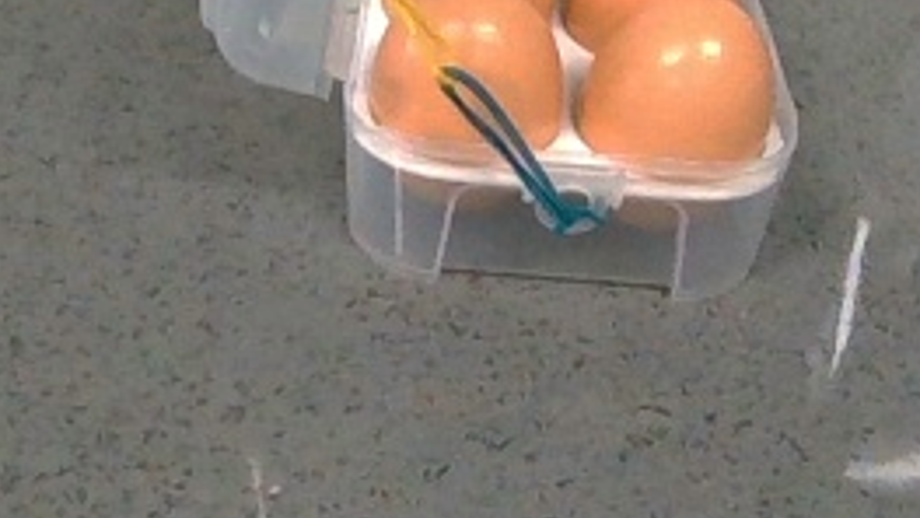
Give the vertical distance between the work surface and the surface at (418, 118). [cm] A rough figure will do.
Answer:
4 centimetres.
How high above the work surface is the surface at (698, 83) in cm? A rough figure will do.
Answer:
5 centimetres.
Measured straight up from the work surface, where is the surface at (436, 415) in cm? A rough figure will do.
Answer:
0 centimetres.
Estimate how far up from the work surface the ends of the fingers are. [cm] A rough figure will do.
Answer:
13 centimetres.
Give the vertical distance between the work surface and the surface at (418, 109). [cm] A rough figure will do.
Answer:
4 centimetres.
